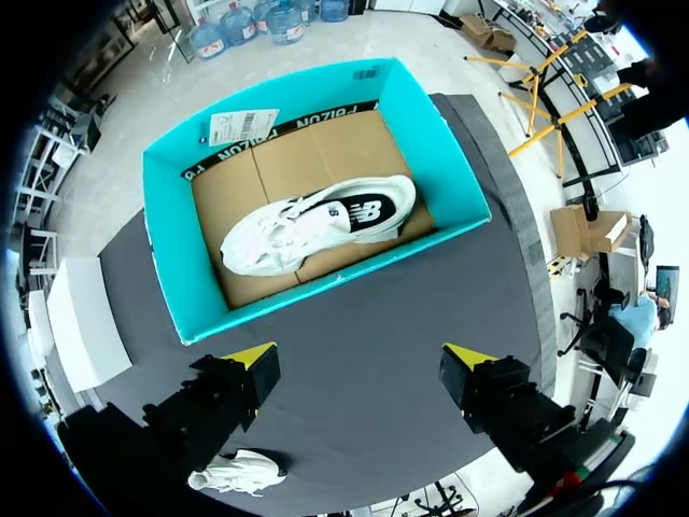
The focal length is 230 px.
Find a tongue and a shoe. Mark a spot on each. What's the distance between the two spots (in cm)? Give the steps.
Tongue: at (331, 215), depth ≈ 27.8 cm
Shoe: at (362, 210), depth ≈ 32.3 cm
Offset across the image ≈ 4.3 cm
Depth offset = 32.3 - 27.8 = 4.5 cm
Distance = sqrt(offset across the image^2 + depth offset^2) = sqrt(4.3^2 + 4.5^2) = 6.2 cm
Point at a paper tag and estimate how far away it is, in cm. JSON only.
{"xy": [233, 126], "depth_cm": 25.7}
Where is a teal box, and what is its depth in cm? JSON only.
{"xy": [381, 85], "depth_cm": 29.3}
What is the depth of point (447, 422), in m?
0.403
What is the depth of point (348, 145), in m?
0.367
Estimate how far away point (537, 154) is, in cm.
133.1
